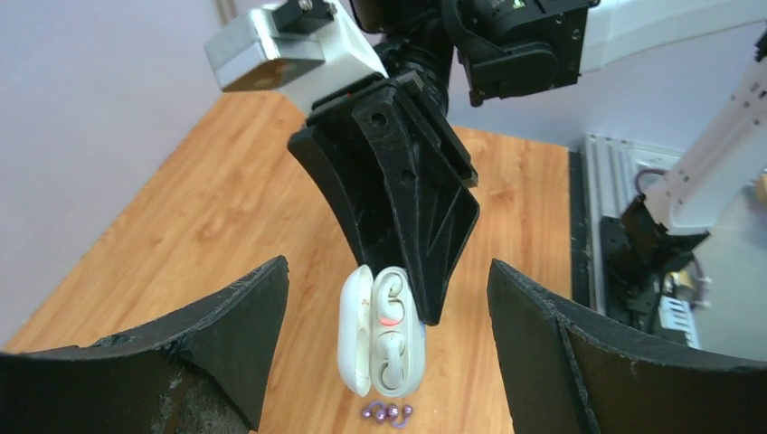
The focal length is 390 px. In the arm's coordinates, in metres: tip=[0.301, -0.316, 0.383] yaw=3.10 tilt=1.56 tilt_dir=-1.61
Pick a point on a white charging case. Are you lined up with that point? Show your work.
White charging case: pixel (360, 361)
Where the gripper would land if it went straight down: (387, 330)
Error right in the picture ≈ -0.013 m
Error up in the picture ≈ -0.014 m
Picture right, in the arm's axes = (cos(yaw), sin(yaw)) = (cos(3.10), sin(3.10)) = (-0.999, 0.042)
Picture up, in the arm's axes = (-sin(yaw), cos(yaw)) = (-0.042, -0.999)
Move = error right × picture right + error up × picture up = -0.013 × (-0.999, 0.042) + (-0.014) × (-0.042, -0.999) = (0.014, 0.013) m
New position = tip + move = (0.301, -0.316) + (0.014, 0.013) = (0.315, -0.303) m
Distance to move = √(0.014² + 0.013²) = 0.019 m
Lined up (within 0.02 m)? 0.019 < 0.02, so yes
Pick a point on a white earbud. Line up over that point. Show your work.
White earbud: pixel (390, 343)
Where the gripper would land if it went straight down: (387, 330)
Error right in the picture ≈ 0.001 m
Error up in the picture ≈ -0.006 m
Picture right, in the arm's axes = (cos(yaw), sin(yaw)) = (cos(3.10), sin(3.10)) = (-0.999, 0.042)
Picture up, in the arm's axes = (-sin(yaw), cos(yaw)) = (-0.042, -0.999)
Move = error right × picture right + error up × picture up = 0.001 × (-0.999, 0.042) + (-0.006) × (-0.042, -0.999) = (-0.001, 0.006) m
New position = tip + move = (0.301, -0.316) + (-0.001, 0.006) = (0.300, -0.310) m
Distance to move = √((-0.001)² + 0.006²) = 0.006 m
Lined up before moving (within 0.02 m)? 0.006 < 0.02, so yes
